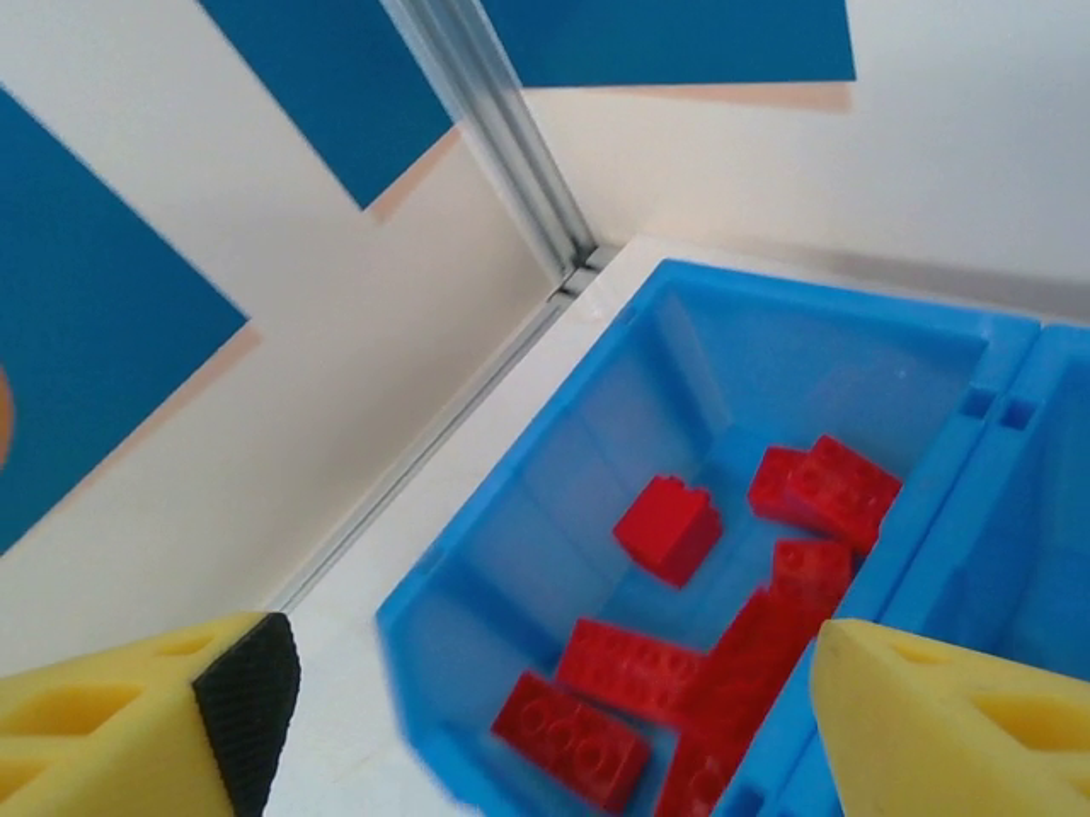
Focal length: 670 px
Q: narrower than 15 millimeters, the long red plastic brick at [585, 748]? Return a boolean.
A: False
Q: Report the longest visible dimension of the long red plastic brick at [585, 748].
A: 66 millimeters
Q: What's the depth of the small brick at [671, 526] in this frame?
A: 314 millimeters
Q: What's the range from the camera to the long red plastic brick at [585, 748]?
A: 276 millimeters
